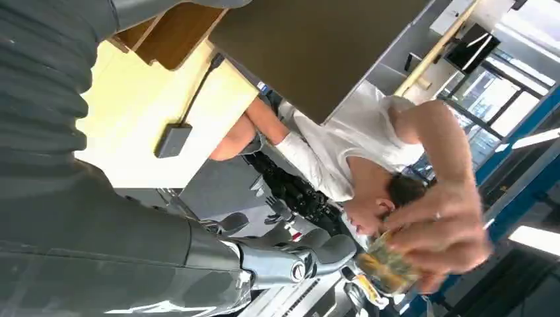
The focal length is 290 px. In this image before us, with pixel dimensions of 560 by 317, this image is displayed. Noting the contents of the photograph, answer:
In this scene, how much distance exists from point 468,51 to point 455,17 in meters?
0.58

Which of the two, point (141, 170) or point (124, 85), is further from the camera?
point (141, 170)

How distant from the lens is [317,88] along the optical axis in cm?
29.7

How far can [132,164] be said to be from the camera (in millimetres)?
497

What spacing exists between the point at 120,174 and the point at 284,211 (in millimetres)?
1676

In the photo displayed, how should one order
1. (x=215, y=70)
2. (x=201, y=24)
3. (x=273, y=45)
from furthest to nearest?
(x=215, y=70) > (x=273, y=45) > (x=201, y=24)

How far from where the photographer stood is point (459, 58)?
2.78 m

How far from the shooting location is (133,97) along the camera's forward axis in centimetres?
40.2

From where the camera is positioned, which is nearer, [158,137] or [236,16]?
[236,16]

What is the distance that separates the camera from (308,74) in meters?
0.31

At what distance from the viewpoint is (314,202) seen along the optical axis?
2193 mm

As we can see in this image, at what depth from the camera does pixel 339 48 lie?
0.978 feet

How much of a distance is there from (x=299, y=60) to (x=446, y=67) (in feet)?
9.67

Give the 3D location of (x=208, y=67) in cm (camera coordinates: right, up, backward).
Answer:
(-12.1, 15.7, -47.6)

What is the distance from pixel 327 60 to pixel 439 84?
2902 mm

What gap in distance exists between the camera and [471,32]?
274.0cm

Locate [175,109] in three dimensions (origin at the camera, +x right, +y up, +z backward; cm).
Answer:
(-17.8, 8.8, -48.5)

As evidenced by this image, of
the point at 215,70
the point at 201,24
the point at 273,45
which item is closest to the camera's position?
the point at 201,24

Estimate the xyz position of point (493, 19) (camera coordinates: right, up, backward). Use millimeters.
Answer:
(1992, 1323, -2644)

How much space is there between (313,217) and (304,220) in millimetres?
83

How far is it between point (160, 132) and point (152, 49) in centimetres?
27.7

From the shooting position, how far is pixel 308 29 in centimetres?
32.3
